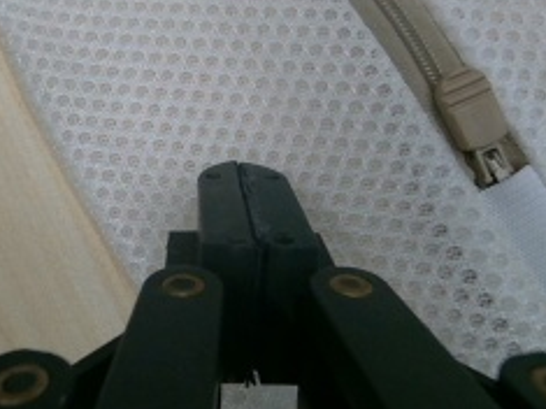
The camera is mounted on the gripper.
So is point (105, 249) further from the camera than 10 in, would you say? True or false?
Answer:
false
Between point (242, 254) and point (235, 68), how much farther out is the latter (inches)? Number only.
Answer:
1.5
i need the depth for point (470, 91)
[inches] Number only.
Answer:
4.4
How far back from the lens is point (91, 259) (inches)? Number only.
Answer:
4.4
